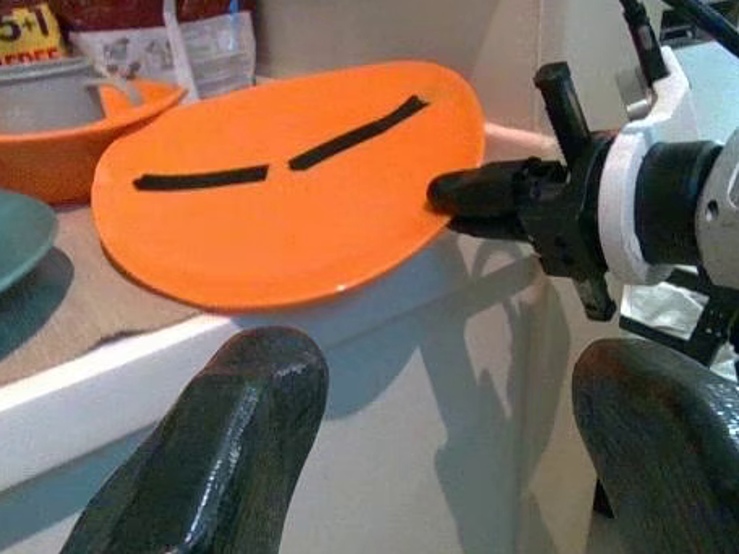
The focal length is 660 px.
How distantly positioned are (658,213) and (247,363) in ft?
0.639

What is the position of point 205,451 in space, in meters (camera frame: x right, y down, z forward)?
(-0.017, 0.018, 0.068)

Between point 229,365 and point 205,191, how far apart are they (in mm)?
315

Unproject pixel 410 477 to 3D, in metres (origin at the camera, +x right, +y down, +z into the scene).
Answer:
(0.028, 0.135, 0.438)

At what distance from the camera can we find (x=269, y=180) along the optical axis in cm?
38.7

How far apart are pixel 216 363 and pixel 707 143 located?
0.215m

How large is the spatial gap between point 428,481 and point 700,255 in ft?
0.909

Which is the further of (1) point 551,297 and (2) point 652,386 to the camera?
(1) point 551,297

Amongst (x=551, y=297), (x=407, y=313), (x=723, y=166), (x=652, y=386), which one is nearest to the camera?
(x=652, y=386)

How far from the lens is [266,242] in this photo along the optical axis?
33.7cm

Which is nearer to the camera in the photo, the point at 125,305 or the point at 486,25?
the point at 125,305

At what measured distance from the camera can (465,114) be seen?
14.36 inches

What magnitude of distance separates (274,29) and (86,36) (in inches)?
6.56

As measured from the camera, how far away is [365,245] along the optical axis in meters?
0.316

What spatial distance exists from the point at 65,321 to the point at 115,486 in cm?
25.2

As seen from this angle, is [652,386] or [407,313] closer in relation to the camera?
[652,386]

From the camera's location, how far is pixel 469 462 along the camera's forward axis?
474 millimetres

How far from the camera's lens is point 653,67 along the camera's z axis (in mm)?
271

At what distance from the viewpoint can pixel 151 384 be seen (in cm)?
27.5

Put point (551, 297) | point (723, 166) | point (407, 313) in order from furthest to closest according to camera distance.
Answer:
point (551, 297), point (407, 313), point (723, 166)

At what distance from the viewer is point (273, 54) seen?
2.138 ft

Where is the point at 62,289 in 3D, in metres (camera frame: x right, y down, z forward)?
(-0.148, 0.006, 0.323)

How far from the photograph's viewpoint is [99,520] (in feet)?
0.206
